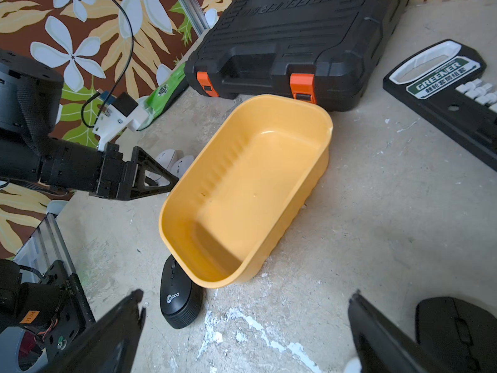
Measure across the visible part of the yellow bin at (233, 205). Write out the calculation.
Real span ≈ 24.8 cm
Opposite edges: (186, 273), (302, 101)
Apparent span = √((302 − 186)² + (273 − 101)²) = 207 px
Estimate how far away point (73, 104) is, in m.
0.56
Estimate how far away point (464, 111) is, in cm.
23.5
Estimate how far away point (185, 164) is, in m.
0.42
